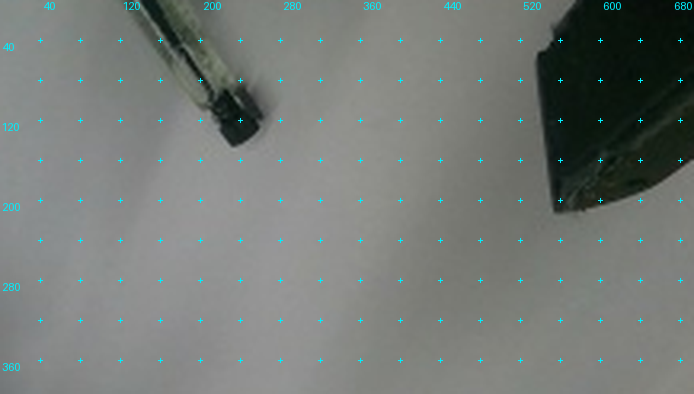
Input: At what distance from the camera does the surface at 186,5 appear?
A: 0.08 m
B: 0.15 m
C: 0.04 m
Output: B
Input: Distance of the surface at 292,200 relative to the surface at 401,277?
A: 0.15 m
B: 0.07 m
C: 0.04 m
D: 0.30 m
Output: C
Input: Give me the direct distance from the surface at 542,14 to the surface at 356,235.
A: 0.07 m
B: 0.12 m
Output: A
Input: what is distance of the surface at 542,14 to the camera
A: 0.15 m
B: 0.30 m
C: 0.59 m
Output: A
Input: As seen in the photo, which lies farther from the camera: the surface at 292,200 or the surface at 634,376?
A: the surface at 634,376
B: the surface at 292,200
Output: A
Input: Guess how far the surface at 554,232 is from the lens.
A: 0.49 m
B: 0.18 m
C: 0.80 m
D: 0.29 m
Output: B
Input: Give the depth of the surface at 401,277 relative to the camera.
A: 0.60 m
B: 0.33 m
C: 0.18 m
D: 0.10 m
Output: C
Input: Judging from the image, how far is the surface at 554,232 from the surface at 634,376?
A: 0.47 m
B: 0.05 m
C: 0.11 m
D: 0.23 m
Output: B
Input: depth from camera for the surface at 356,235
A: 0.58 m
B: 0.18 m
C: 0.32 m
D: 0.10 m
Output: B
